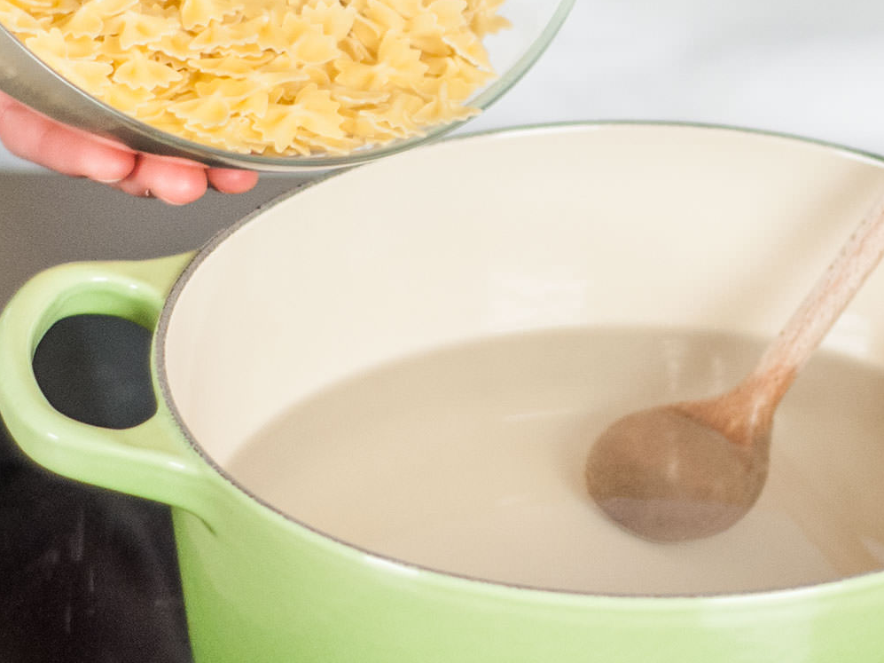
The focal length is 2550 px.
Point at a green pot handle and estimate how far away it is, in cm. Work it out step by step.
Location: (89, 442)
Edge pixels: (45, 272), (208, 522)
Apparent size = √((208 − 45)² + (522 − 272)²) = 298 px
Real size ≈ 7.4 cm
Depth = focal length × real size / apparent size = 2550 × 7.4 / 298 = 63.3 cm
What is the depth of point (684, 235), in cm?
85.6
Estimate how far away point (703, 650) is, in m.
0.577
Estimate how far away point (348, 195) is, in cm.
80.0
